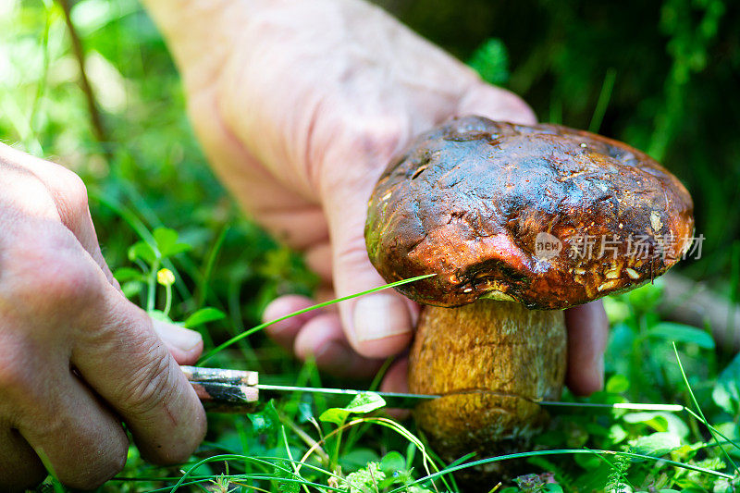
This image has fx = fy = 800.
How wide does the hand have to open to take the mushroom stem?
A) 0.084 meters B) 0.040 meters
B

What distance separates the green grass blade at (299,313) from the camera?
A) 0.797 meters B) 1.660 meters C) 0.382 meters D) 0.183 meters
D

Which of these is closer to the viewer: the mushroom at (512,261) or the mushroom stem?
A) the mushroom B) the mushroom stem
A

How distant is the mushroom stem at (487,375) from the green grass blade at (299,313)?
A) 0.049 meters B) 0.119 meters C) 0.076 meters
A

